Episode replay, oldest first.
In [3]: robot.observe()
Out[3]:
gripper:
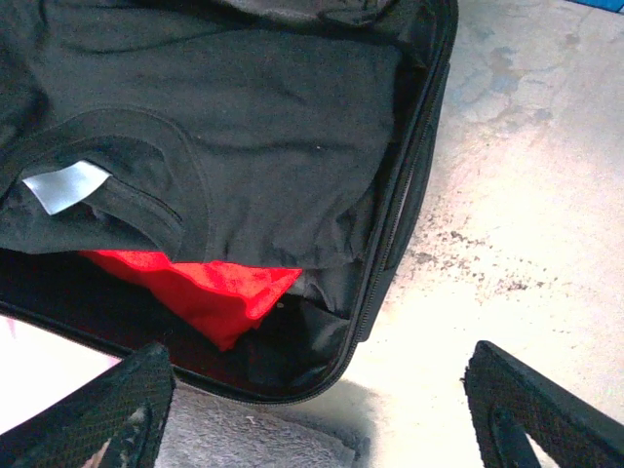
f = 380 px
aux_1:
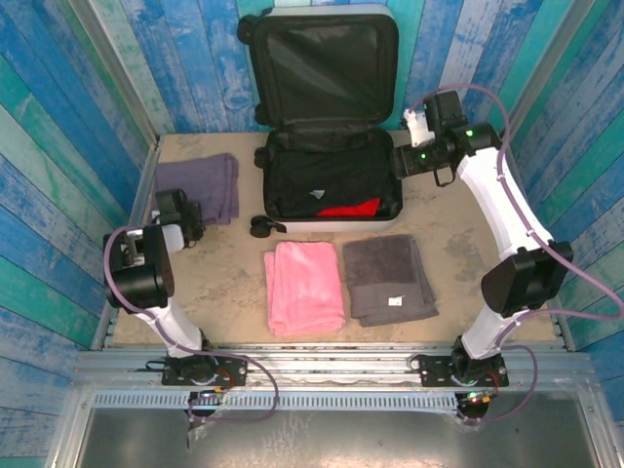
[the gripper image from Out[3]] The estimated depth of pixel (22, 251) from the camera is 27.8cm.
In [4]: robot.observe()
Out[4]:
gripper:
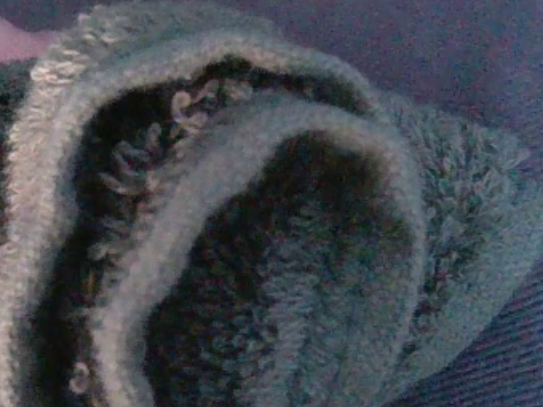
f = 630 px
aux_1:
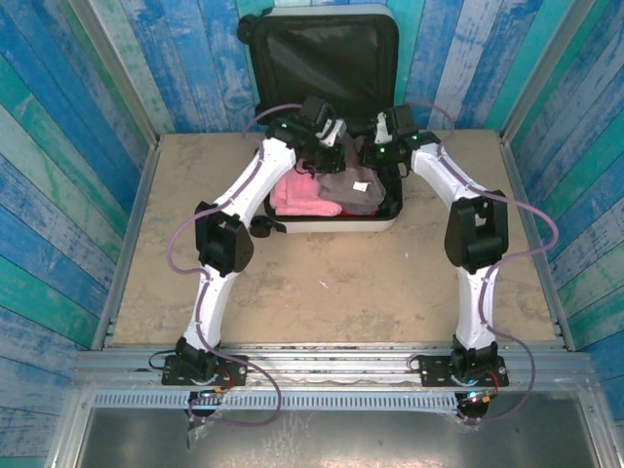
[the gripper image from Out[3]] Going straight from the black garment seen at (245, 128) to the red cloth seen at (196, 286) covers 13.0cm.
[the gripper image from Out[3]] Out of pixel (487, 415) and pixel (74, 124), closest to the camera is pixel (487, 415).
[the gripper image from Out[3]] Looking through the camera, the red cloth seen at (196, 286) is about 30.3cm away.
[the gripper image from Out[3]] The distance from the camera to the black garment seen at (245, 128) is 26.8cm.
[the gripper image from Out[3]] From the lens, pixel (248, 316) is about 29.1cm away.
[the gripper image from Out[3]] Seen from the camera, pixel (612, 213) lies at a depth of 32.8cm.
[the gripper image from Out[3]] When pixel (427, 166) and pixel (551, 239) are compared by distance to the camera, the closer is pixel (427, 166).
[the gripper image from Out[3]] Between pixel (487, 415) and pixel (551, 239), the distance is 30.1cm.
